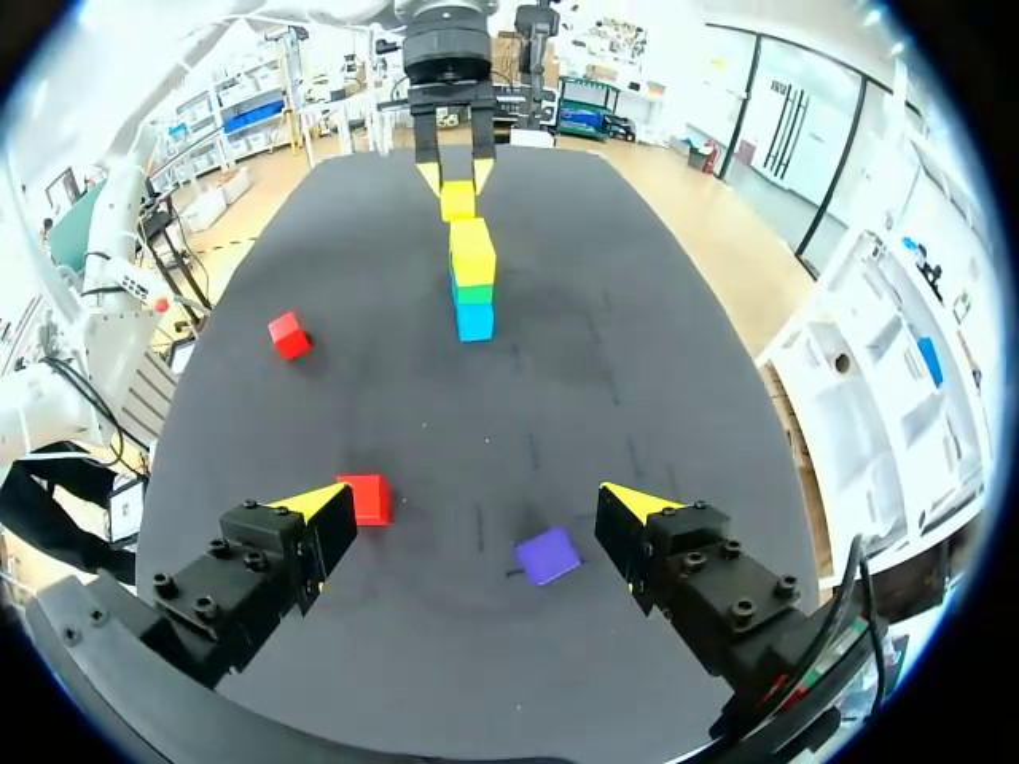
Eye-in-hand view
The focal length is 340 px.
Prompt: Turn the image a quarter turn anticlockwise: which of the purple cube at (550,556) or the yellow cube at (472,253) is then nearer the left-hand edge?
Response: The yellow cube.

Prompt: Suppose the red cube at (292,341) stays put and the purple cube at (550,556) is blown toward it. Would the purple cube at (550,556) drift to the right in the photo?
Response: No.

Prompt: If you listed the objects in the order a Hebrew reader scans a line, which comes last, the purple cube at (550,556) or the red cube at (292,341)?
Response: The red cube.

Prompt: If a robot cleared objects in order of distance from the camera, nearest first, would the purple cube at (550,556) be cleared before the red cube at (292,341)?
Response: Yes.

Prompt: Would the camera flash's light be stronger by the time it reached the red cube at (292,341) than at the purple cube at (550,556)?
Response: No.

